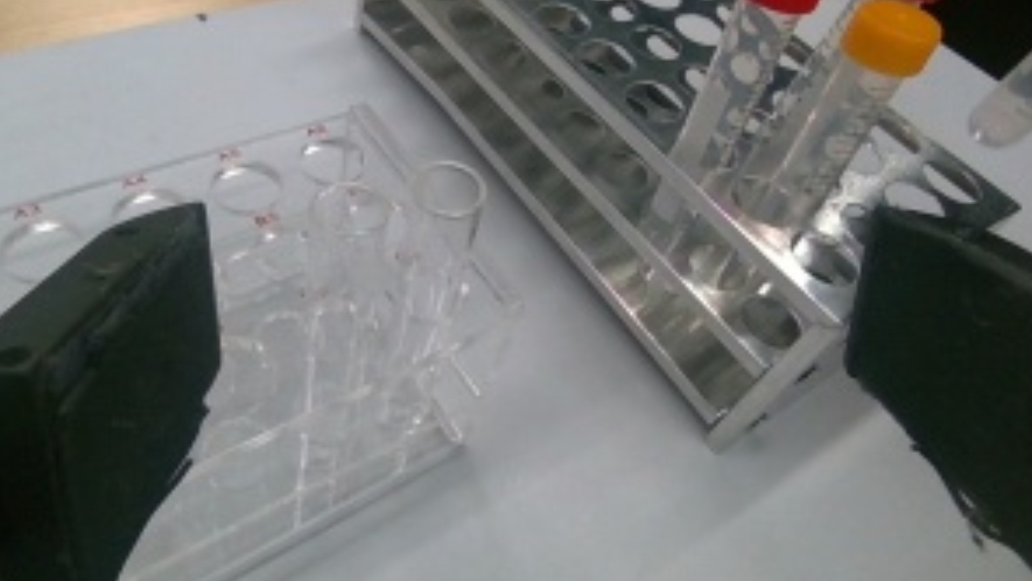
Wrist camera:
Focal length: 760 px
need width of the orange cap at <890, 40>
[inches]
0.8 inches.
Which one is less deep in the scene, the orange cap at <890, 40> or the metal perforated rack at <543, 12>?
The orange cap.
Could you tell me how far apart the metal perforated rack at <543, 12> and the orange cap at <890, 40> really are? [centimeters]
11.4 centimeters.
